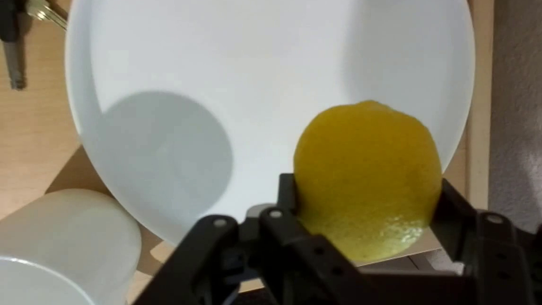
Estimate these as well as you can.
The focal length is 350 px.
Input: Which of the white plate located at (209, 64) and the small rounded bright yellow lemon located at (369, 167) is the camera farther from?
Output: I think the white plate.
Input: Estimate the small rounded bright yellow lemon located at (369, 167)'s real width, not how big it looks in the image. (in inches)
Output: Somewhere near 2.4 in.
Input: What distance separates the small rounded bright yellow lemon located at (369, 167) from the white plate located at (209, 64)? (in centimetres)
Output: Roughly 13.6 cm.
